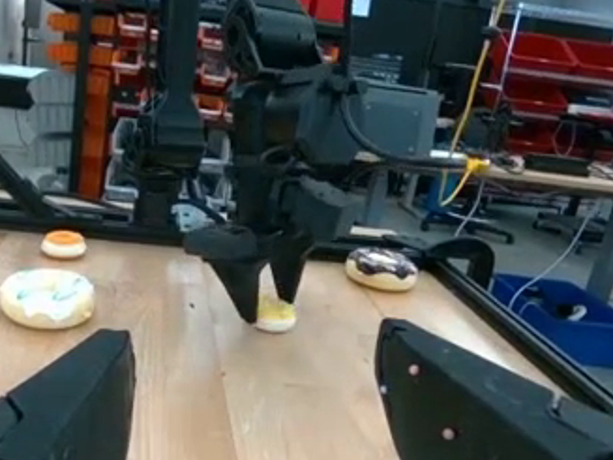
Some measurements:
In this image, the depth of the spot at pixel [497, 432] is roughly 7 cm.
The spot at pixel [497, 432] lies at a distance from the spot at pixel [190, 153] of about 66 cm.
Along the camera's viewing axis, the spot at pixel [529, 372] is 57 cm out.
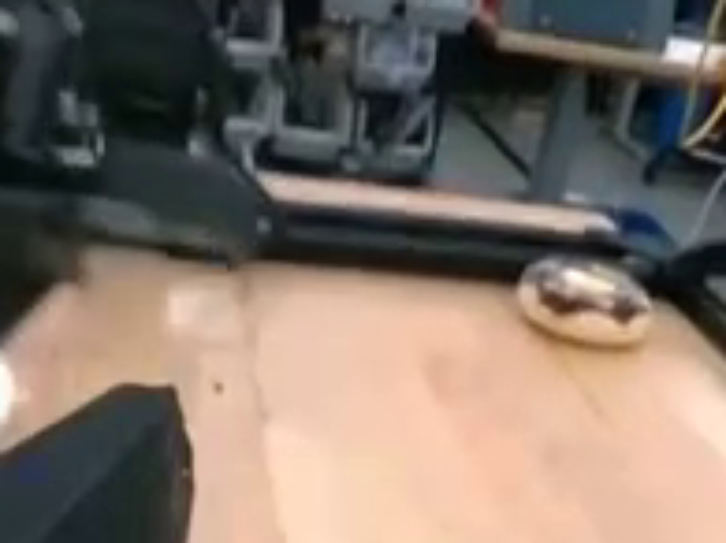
In this image, the depth of the spot at pixel [400, 20] is roughly 222 cm.
The spot at pixel [400, 20] lies at a distance from the spot at pixel [42, 232] of about 196 cm.
Along the camera's viewing axis, the spot at pixel [147, 515] is 9 cm out.
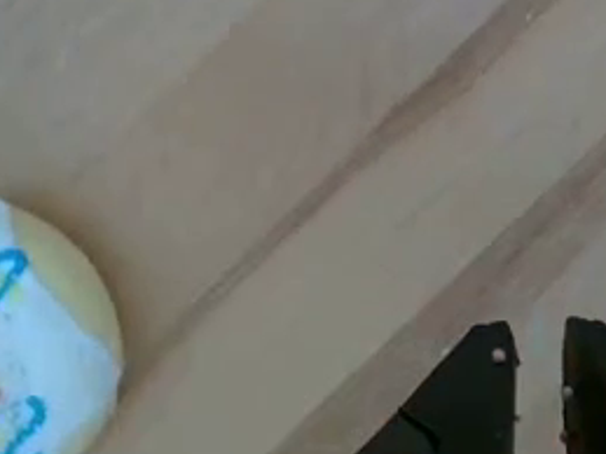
In this image, the depth of the spot at pixel [583, 349] is roughly 9 cm.
The spot at pixel [281, 8] lies at a distance from the spot at pixel [164, 204] of about 7 cm.
Along the camera's viewing axis, the spot at pixel [305, 253] is 23 cm out.
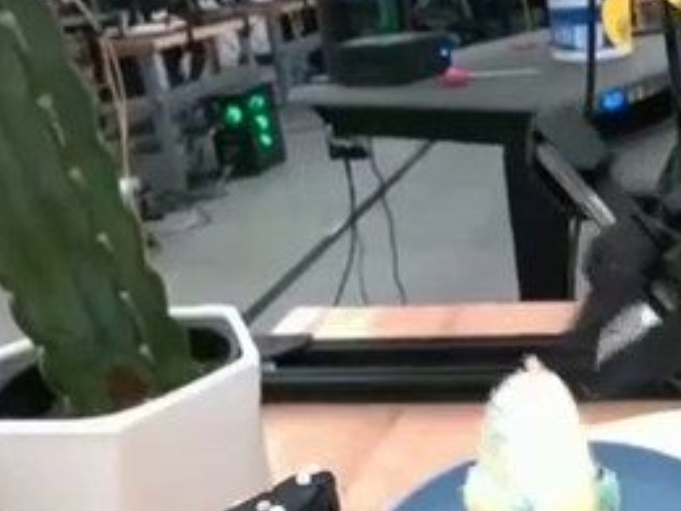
In this image, the depth of the spot at pixel [331, 43] is roughly 116 cm.
The spot at pixel [632, 457] lies at a distance from the spot at pixel [331, 43] of about 82 cm.
Along the camera's viewing axis, the spot at pixel [53, 399] is 44 cm out.
